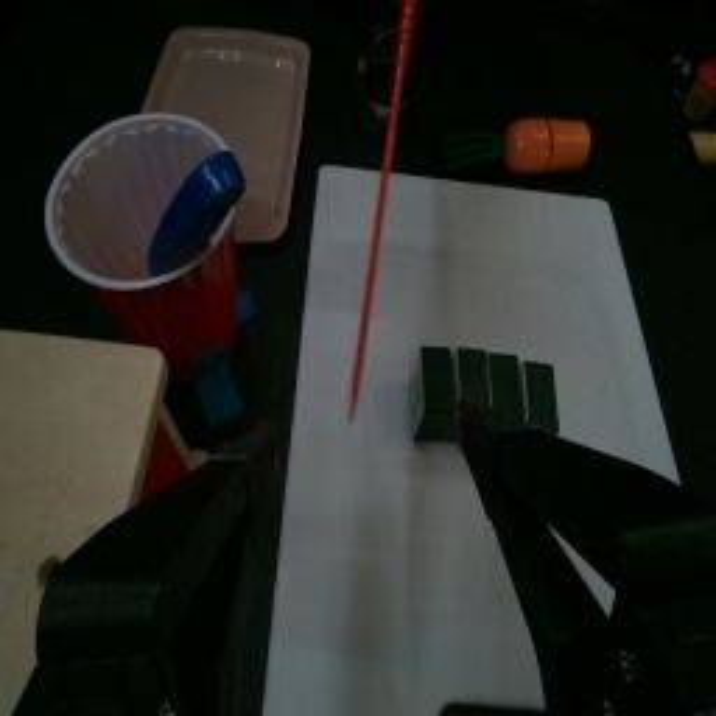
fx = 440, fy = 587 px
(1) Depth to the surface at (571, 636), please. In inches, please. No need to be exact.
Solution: 4in.
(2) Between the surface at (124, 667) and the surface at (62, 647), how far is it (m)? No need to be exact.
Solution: 0.01m.
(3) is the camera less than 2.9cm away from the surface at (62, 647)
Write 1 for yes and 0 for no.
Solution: 0
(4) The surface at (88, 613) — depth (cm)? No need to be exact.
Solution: 7cm.
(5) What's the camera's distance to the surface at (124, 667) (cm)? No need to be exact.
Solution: 7cm.
